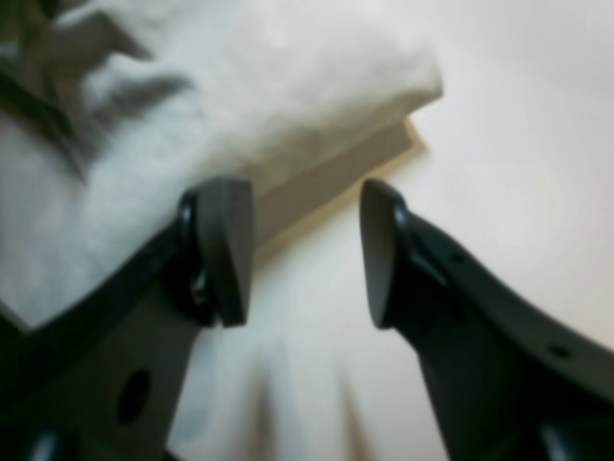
Please tell me whether point (442, 334) or point (268, 422) is farther from the camera.
Point (268, 422) sits farther back.
How far into the scene is point (197, 23), counting from the camera?
Roughly 19.2 cm.
Checking: how far is point (369, 145) from my camera right now?
21.6 cm or so.
Could you check which is nearer to the camera, point (485, 44) or point (464, 390)?
Point (464, 390) is nearer the lens.
Find the distance between point (291, 270) and the camera.
Maybe 20.3 cm.
